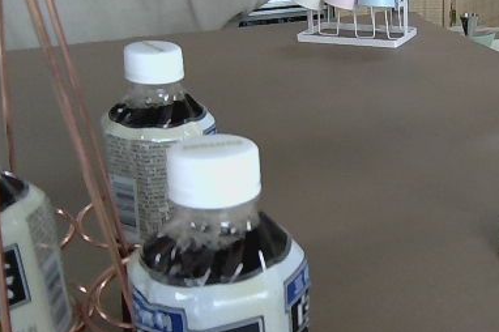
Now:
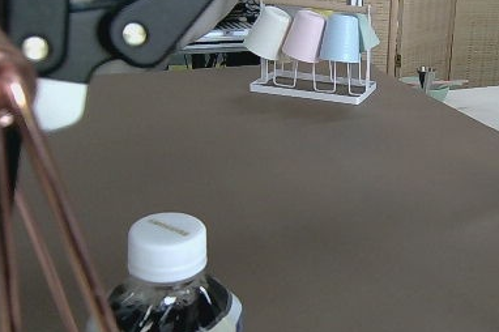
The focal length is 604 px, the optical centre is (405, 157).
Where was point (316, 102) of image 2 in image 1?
[356, 47]
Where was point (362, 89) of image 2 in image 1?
[400, 34]
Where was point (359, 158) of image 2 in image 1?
[386, 90]
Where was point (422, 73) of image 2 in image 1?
[465, 19]
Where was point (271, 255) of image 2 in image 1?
[288, 163]
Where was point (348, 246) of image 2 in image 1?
[358, 156]
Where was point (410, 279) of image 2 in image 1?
[409, 179]
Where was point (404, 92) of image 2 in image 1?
[443, 35]
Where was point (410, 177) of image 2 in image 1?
[430, 102]
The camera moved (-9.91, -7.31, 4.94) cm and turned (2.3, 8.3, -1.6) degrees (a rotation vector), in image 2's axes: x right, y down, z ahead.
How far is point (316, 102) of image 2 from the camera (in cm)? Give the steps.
Match in image 1: (356, 47)
Lens distortion: small
Without the rotation = (356, 47) rotated by (-2.3, -8.3, 1.6) degrees = (270, 67)
Disparity in x = 270 - 316 = -46 px
Pixels from centre = 270 - 405 = -135 px
Depth = (focal length · move right - pixels from centre · move ahead) / disparity = (604 · (-9.91) - (-135) · 4.94) / (-46) = (-5985.64 - (-666.9)) / (-46) = -5318.74 / (-46) = 115.6 cm
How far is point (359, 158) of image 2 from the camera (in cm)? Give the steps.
Match in image 1: (386, 90)
Lens distortion: small
Without the rotation = (386, 90) rotated by (-2.3, -8.3, 1.6) degrees = (299, 112)
Disparity in x = 299 - 359 = -60 px
Pixels from centre = 299 - 405 = -106 px
Depth = (focal length · move right - pixels from centre · move ahead) / disparity = (604 · (-9.91) - (-106) · 4.94) / (-60) = (-5985.64 - (-523.64)) / (-60) = -5462 / (-60) = 91.0 cm
